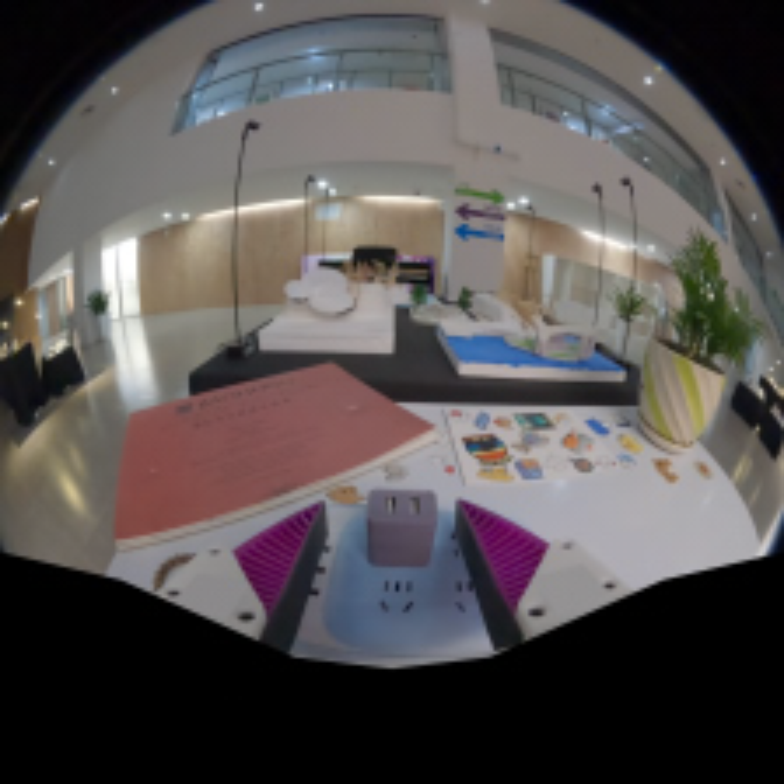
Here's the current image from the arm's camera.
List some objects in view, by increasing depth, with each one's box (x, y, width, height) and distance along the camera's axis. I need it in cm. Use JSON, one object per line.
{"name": "red paper notebook", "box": [116, 364, 322, 186], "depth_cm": 27.7}
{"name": "sticker sheet", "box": [444, 406, 200, 80], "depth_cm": 35.8}
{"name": "black display table", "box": [189, 308, 451, 98], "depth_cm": 63.7}
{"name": "green potted plant", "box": [410, 284, 17, 24], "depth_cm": 112.1}
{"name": "directional arrow sign", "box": [455, 224, 49, 18], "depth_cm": 301.8}
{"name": "black chair", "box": [354, 245, 45, 21], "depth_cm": 353.3}

